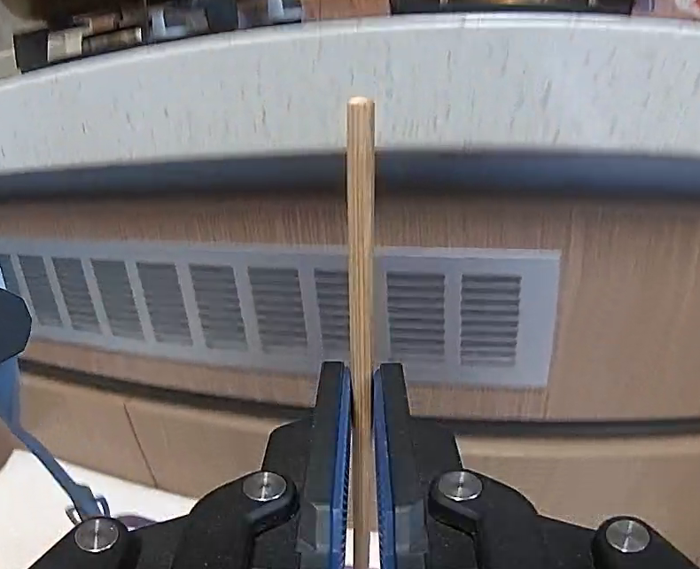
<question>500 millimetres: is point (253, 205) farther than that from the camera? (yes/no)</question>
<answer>No.</answer>
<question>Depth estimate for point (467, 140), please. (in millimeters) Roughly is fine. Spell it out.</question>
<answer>Two hundred eight millimetres.</answer>
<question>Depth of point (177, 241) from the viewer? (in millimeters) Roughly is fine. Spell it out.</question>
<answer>Two hundred ninety-four millimetres.</answer>
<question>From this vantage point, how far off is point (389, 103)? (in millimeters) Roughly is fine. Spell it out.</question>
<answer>Two hundred nine millimetres.</answer>
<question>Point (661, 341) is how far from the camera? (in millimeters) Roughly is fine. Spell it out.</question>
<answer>Two hundred fifty-one millimetres.</answer>
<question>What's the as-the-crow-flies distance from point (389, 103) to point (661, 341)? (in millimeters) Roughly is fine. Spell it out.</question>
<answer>One hundred eighty-four millimetres.</answer>
